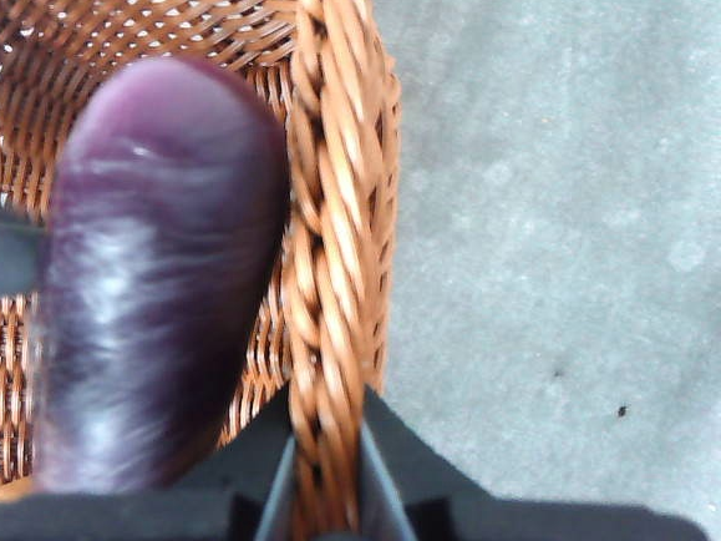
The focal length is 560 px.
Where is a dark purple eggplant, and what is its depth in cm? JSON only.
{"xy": [171, 195], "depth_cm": 10.3}
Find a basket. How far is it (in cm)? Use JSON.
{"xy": [28, 50], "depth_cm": 20.0}
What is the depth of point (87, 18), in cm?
19.2
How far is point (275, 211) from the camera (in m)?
0.113
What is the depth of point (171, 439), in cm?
11.3
